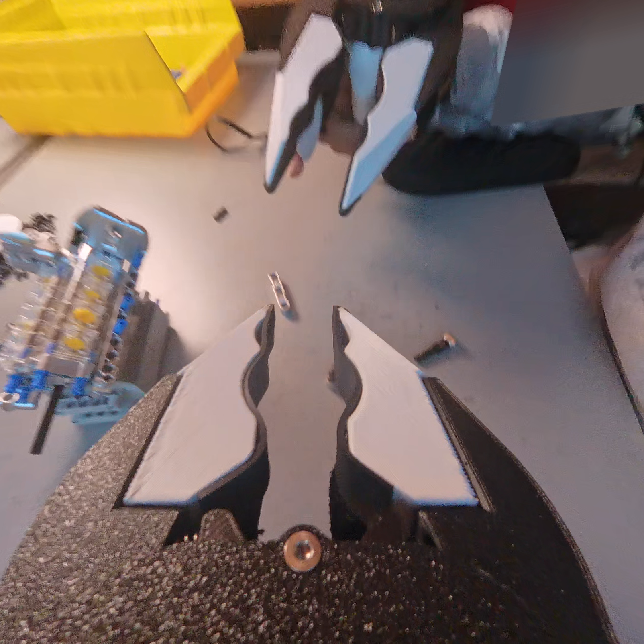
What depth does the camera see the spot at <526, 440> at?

~183 millimetres.

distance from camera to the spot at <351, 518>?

~162 millimetres.

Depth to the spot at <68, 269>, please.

~190 millimetres.

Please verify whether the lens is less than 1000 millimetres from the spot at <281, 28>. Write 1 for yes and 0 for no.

1

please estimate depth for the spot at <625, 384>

~199 millimetres.

